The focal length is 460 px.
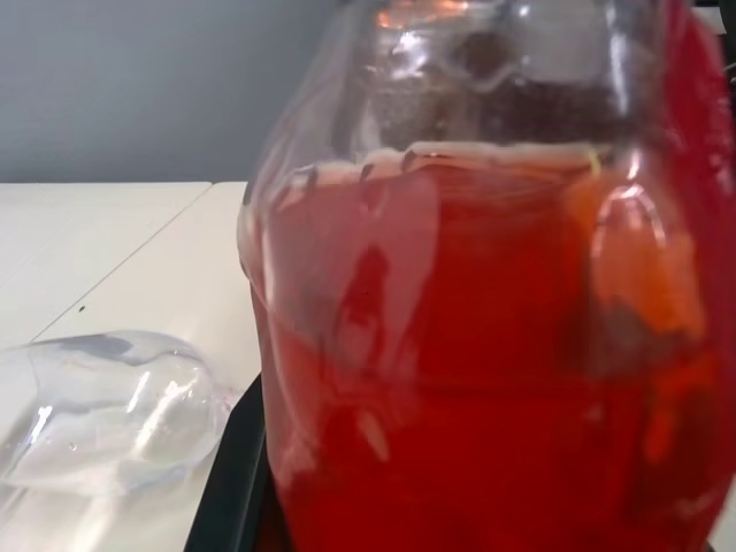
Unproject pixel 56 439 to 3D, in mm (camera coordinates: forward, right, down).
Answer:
(219, -153, 80)

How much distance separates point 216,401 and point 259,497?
7.01 inches

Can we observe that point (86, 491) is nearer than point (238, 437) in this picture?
No

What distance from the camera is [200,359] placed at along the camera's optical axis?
0.875ft

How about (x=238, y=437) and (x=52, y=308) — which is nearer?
(x=238, y=437)

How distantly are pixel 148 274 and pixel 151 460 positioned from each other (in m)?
0.204

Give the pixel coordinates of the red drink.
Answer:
[461, 380]

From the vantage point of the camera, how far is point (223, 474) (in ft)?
0.209

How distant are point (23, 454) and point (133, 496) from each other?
65mm

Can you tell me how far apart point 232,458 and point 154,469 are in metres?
0.173

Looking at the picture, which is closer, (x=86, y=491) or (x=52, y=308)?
(x=86, y=491)

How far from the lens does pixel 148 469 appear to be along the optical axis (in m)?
0.205

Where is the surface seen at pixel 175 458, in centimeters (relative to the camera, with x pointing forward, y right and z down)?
(21.1, -9.0, 8.5)

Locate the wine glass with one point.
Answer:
(104, 403)

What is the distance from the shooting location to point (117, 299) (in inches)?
13.51

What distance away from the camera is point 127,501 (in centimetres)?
19.3

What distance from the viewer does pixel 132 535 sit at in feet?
0.593

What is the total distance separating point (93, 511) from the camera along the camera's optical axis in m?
0.190

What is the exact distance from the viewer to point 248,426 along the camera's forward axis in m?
0.068
